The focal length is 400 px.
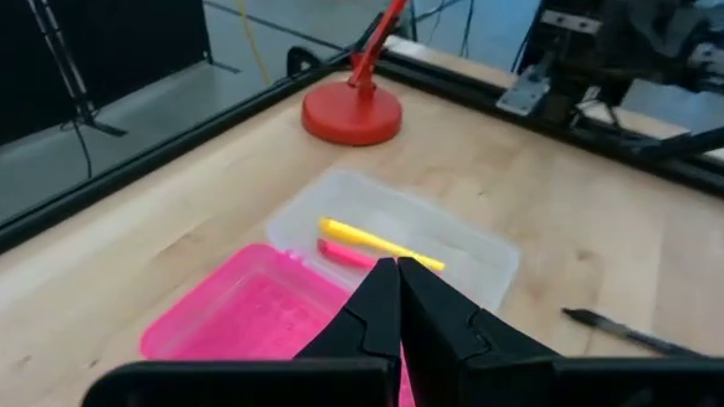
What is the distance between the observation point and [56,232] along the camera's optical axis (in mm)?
402

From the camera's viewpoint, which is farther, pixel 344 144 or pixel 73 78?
pixel 73 78

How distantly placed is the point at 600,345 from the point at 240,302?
1.068 feet

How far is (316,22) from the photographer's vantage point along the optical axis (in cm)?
358.0

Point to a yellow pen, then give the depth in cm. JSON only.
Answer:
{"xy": [380, 245], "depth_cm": 41.0}

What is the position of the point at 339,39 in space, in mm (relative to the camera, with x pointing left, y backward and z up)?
(190, -3355, 1382)

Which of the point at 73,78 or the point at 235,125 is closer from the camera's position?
the point at 235,125

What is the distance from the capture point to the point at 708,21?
33.1 cm

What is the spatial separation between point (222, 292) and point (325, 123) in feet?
0.933

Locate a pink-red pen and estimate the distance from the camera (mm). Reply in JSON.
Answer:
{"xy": [345, 254], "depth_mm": 397}

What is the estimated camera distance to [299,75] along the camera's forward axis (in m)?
0.674

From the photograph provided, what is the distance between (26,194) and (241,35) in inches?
79.87

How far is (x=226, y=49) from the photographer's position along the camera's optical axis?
304.0cm

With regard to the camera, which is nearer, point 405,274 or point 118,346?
point 405,274

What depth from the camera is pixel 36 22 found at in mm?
1897

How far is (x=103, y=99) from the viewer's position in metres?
2.287

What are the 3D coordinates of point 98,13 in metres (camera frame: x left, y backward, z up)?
(1.406, -2.092, 1.017)

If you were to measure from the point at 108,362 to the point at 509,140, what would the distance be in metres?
0.562

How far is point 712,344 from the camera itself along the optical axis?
374 mm
